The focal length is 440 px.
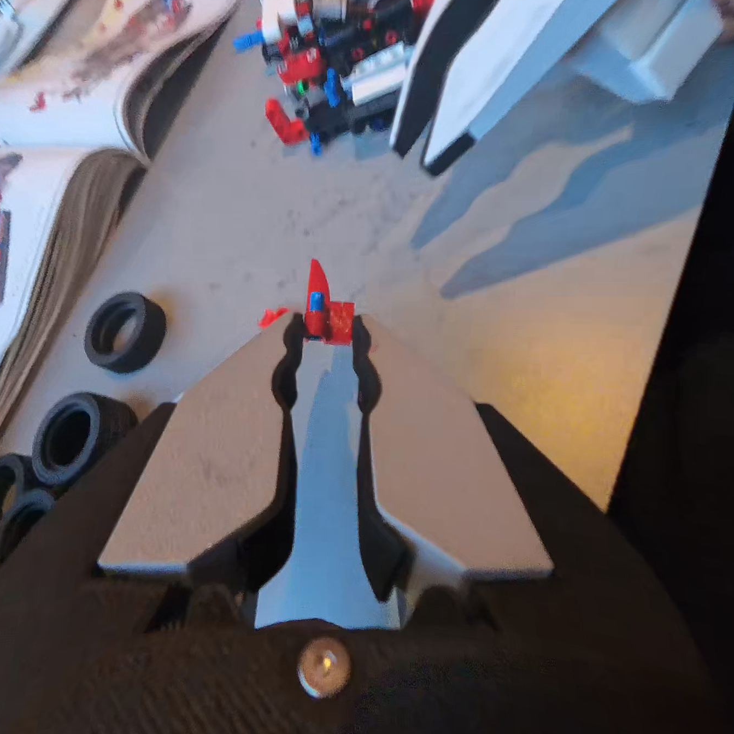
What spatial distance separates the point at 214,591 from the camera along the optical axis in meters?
0.06

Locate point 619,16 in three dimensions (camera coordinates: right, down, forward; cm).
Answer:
(6.2, -8.7, 11.4)

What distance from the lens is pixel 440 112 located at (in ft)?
0.40

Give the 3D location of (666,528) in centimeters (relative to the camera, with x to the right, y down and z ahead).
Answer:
(13.1, 7.1, 21.1)

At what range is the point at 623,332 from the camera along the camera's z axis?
0.15 meters

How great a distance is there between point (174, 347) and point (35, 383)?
10.2 centimetres

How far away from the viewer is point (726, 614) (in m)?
0.19

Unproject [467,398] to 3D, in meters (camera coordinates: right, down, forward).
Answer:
(0.021, 0.006, 0.099)

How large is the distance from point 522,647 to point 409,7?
0.757 ft

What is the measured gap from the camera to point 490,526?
72 millimetres

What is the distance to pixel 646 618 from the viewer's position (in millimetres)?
62

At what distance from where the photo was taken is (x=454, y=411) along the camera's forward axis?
95 mm

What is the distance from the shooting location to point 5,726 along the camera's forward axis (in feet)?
0.15

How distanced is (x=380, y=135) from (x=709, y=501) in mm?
222

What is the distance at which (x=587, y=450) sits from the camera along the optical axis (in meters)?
0.14
